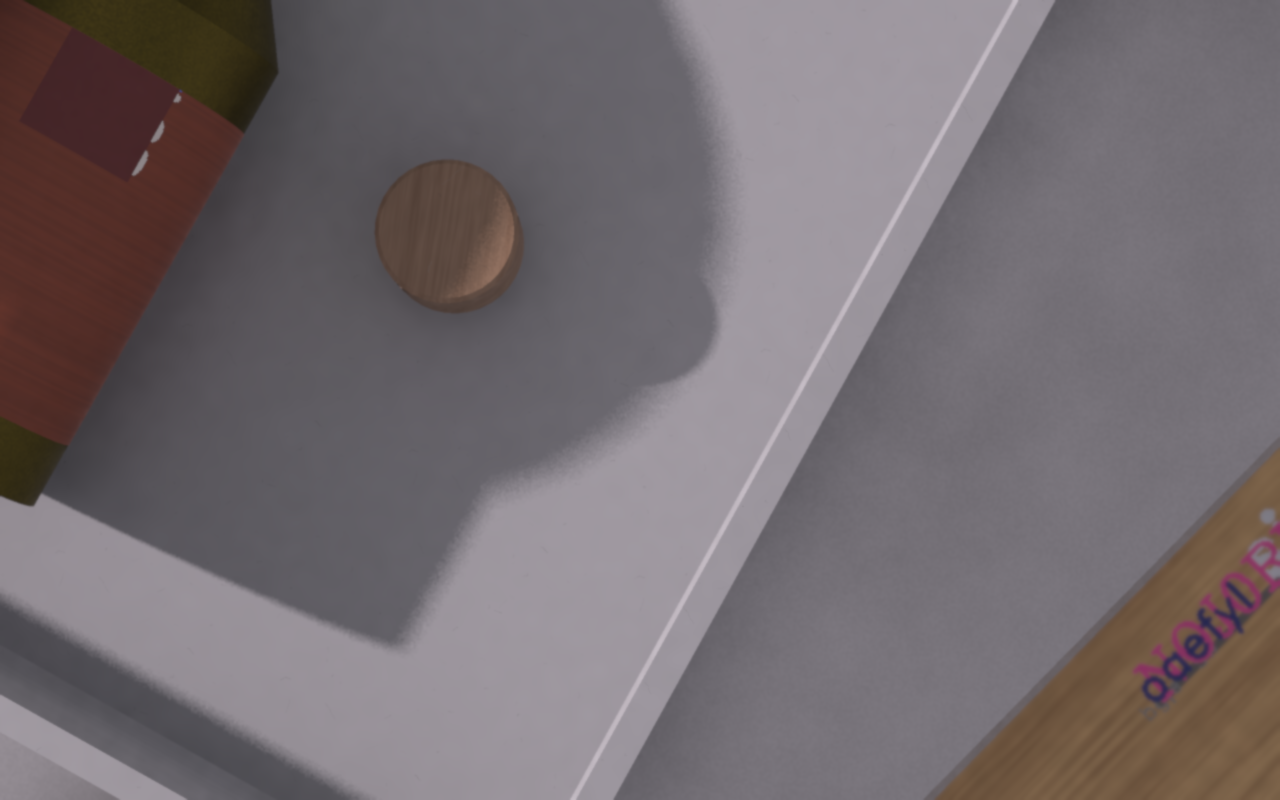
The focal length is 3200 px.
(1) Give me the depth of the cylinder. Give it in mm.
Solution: It's roughly 686 millimetres from the lens.
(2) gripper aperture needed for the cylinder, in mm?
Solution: Around 34 millimetres, I'd say.
